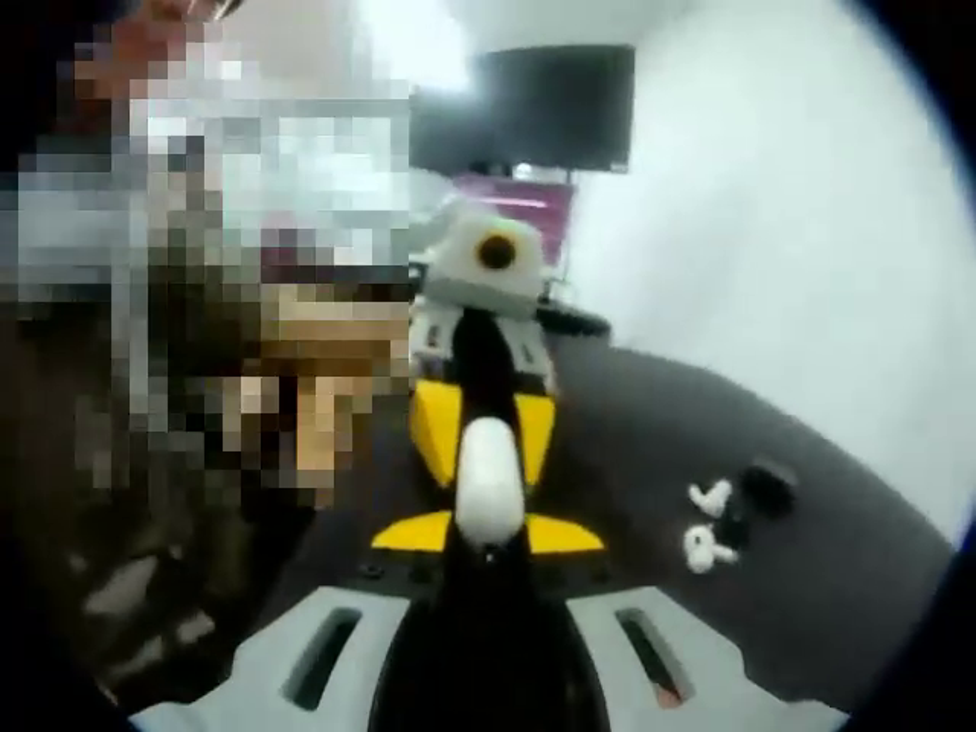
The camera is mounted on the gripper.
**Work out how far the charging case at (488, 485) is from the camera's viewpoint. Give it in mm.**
Around 105 mm.

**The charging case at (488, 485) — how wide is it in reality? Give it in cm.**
Around 2.3 cm.

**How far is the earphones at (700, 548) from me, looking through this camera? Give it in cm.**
Around 10.5 cm.

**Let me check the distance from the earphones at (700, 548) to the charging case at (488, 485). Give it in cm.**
Around 10.3 cm.

